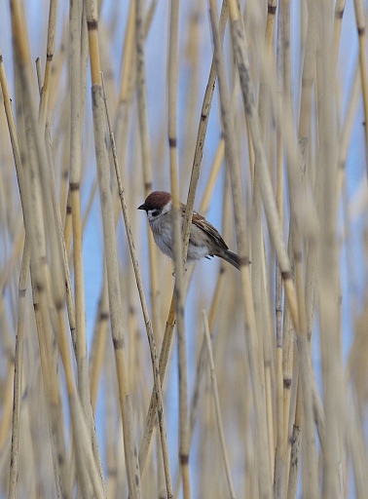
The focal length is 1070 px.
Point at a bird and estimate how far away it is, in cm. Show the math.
Pixel: (198, 231)
Edges: (140, 205), (239, 265)
Apparent span = √((239 - 140)² + (265 - 205)²) = 116 px
Real span ≈ 12.7 cm
Depth = focal length × real span / apparent span = 1070 × 12.7 / 116 = 117.1 cm
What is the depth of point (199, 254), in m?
1.169
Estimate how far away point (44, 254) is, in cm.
72.3
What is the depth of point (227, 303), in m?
1.009
